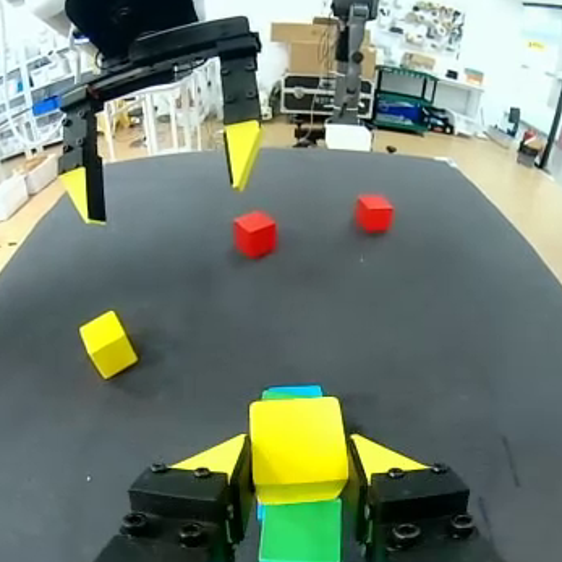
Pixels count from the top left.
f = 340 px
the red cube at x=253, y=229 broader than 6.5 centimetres no
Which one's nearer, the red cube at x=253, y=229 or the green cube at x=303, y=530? green cube
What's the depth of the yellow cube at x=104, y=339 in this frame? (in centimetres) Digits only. 20.4
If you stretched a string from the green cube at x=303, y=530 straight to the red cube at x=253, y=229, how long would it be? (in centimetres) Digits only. 25.5
